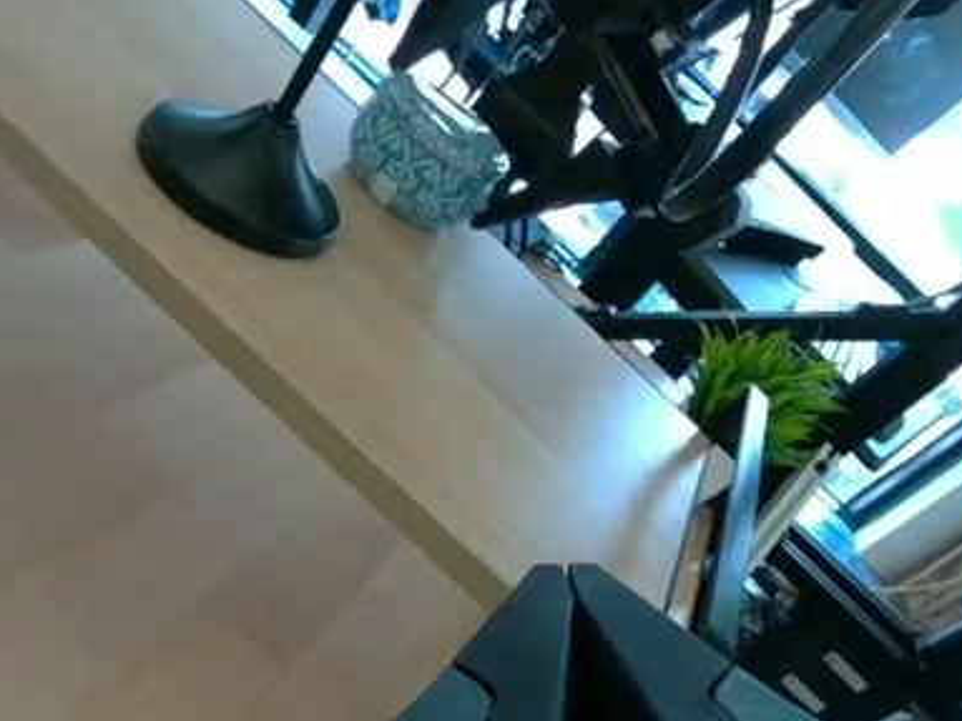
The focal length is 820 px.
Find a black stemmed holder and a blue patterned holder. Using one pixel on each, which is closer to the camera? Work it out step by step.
Black stemmed holder: at (222, 157), depth ~ 24.9 cm
Blue patterned holder: at (423, 151), depth ~ 31.5 cm
Comparison: 24.9 < 31.5
Closer: black stemmed holder
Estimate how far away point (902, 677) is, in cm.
72.0
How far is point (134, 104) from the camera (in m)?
0.266
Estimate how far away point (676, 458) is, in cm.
35.6
